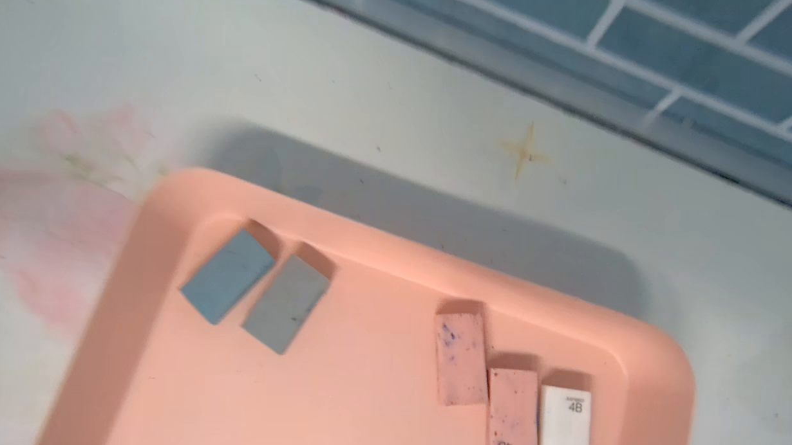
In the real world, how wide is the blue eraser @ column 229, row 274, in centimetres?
2.6 centimetres.
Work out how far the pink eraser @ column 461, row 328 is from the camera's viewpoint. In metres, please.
0.243 metres.
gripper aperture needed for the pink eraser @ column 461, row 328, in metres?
0.026 metres.
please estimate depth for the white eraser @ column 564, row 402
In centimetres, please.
24.2 centimetres.
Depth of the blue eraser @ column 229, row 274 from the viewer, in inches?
9.4 inches.
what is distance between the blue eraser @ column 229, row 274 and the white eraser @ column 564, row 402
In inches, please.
7.8 inches.
